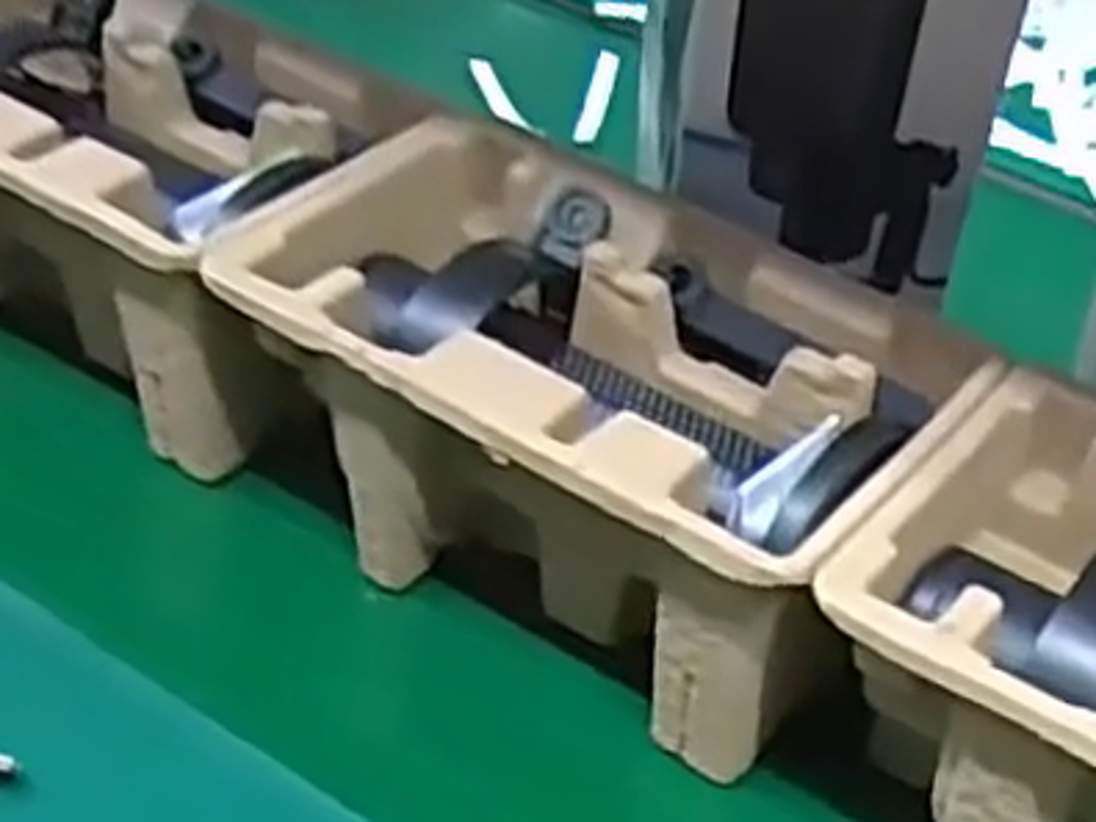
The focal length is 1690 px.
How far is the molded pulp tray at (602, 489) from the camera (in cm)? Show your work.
Edges: (208, 287), (830, 631)
True span ~ 24.0 cm
Span in the image = sqrt((830 - 208)**2 + (631 - 287)**2) = 711 px
Depth = focal length * true span / span in the image = 1690 * 24.0 / 711 = 57.0 cm
